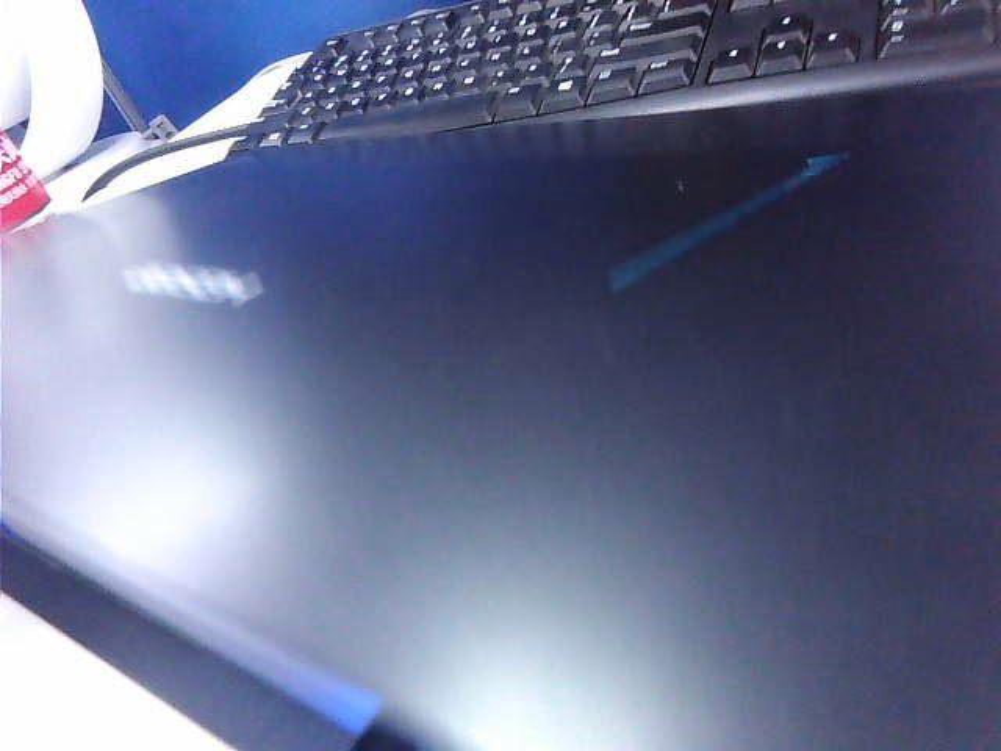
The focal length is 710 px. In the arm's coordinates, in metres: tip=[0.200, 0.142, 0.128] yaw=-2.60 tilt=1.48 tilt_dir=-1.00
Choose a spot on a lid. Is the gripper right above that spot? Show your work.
Lid: pixel (548, 440)
Where the gripper would land: (508, 749)
Offset right in the picture ≈ 0.009 m
Offset up in the picture ≈ 0.066 m
Picture right, in the arm's axes = (cos(yaw), sin(yaw)) = (cos(-2.60), sin(-2.60)) = (-0.857, -0.516)
Picture up, in the arm's axes = (-sin(yaw), cos(yaw)) = (0.516, -0.857)
Move = offset right × picture right + offset up × picture up = 0.009 × (-0.857, -0.516) + 0.066 × (0.516, -0.857) = (0.026, -0.061) m
New position = tip + move = (0.200, 0.142) + (0.026, -0.061) = (0.226, 0.081) m
Length of the move = √(0.026² + (-0.061)²) = 0.066 m
Lined up (within 0.02 m)? 0.066 ≥ 0.02, so no
